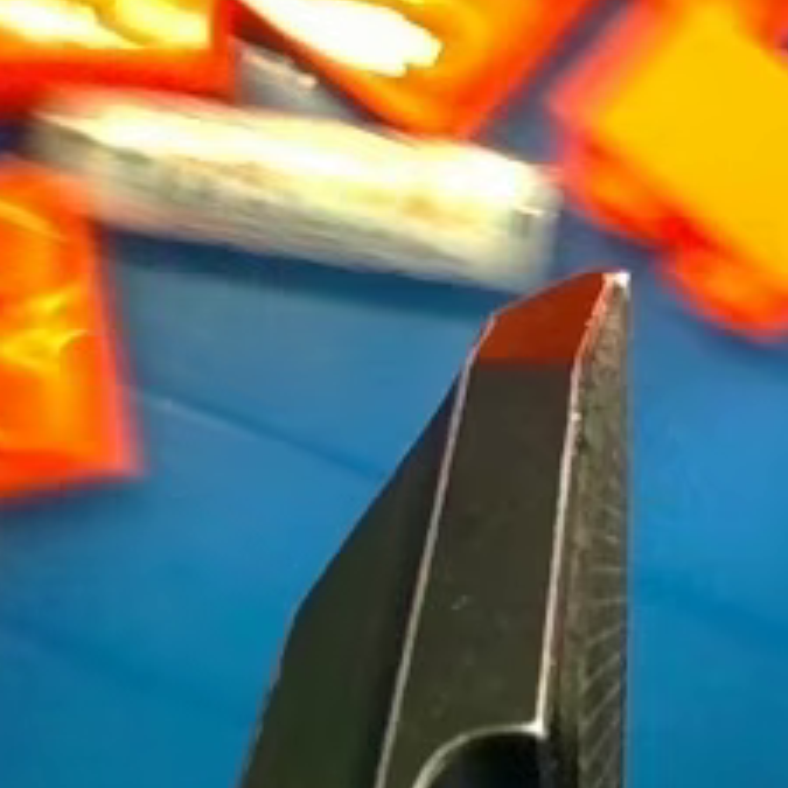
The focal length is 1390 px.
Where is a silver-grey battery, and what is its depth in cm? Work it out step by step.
Position in the image: (250, 180)
Edges: (33, 146), (556, 227)
Span in the image = √((556 - 33)² + (227 - 146)²) = 529 px
Actual span ≈ 5.5 cm
Depth = focal length · actual span / span in the image = 1390 · 5.5 / 529 = 14.5 cm
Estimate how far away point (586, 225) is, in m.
0.150
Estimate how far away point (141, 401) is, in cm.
14.3
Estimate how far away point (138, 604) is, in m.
0.138
